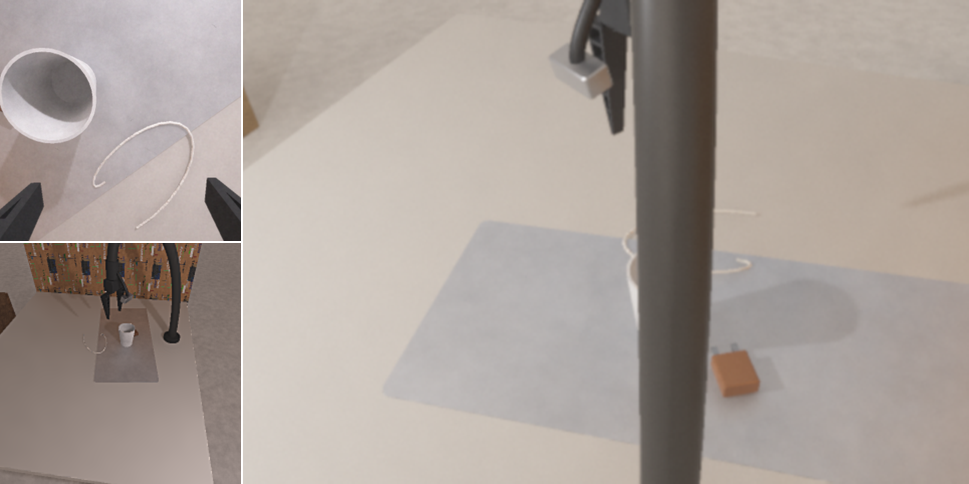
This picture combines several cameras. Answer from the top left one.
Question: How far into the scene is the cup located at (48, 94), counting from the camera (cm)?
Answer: 27.6 cm

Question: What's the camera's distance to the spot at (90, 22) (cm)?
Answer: 27.0 cm

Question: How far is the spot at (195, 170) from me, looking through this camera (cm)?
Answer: 33.0 cm

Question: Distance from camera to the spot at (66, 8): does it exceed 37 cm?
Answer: No

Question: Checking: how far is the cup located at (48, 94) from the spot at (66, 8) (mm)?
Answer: 105 mm

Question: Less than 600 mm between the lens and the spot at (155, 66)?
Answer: Yes

